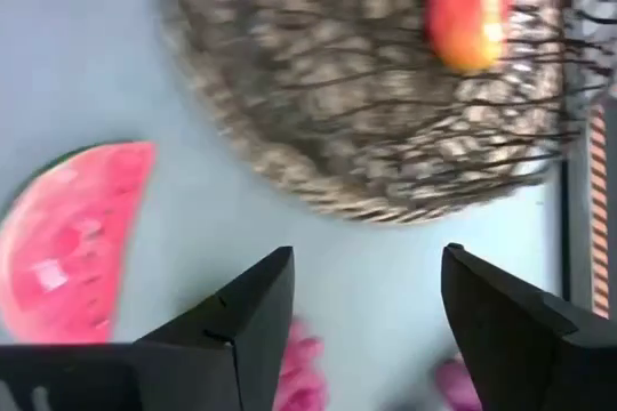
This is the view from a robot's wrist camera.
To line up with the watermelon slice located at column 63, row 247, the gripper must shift left.
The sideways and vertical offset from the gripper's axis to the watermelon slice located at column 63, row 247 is 0.176 m to the left and 0.046 m down.
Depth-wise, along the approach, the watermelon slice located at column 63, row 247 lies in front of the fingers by 0.101 m.
